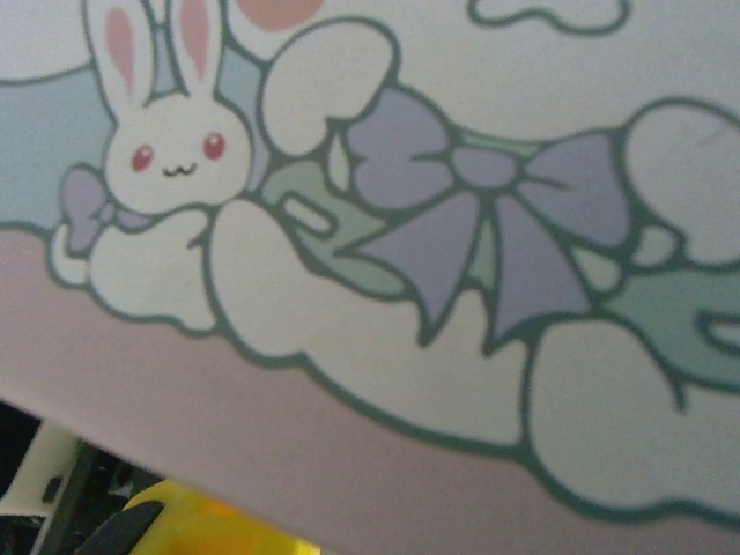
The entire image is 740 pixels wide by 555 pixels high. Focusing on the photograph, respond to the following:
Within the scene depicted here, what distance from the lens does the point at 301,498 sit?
6.6 centimetres
